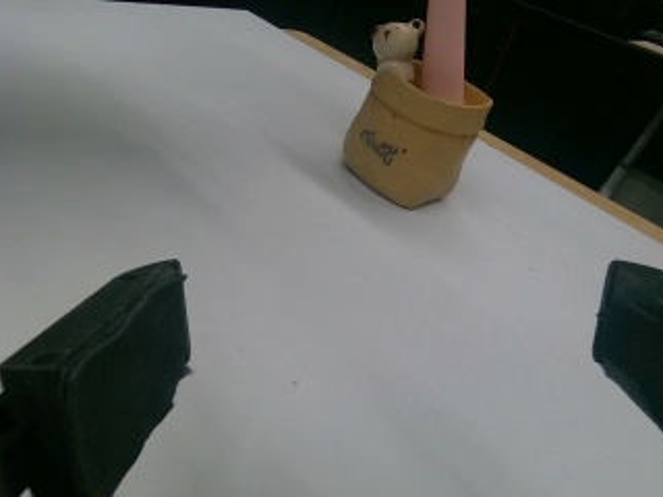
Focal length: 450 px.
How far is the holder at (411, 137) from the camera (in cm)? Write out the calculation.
Real size ≈ 7.5 cm
Opposite edges: (360, 109), (463, 158)
Size in pixels = sqrt((463 - 360)^2 + (158 - 109)^2) = 114 px
Depth = focal length * real size / size in pixels = 450 * 7.5 / 114 = 29.6 cm
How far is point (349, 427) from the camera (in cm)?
16.7
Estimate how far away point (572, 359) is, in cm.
23.1
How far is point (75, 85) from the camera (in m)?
0.32
